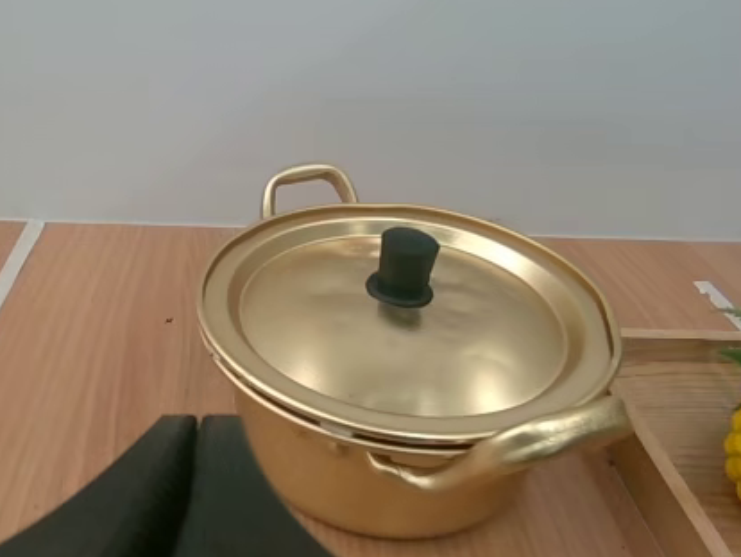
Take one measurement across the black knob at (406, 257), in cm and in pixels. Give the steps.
Real size ≈ 3.4 cm
Endpoints: (394, 307), (414, 227)
Size in the image = √((414 − 394)² + (307 − 227)²) = 82 px
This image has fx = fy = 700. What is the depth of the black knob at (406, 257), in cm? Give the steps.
Distance = focal length × real size ÷ size in the image = 700 × 3.4 ÷ 82 = 29.0 cm
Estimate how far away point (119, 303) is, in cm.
41.0
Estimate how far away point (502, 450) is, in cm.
20.5
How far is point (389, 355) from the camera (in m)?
0.256
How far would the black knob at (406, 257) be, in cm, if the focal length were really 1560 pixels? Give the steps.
Distance = focal length × real size ÷ size in the image = 1560 × 3.4 ÷ 82 = 64.7 cm
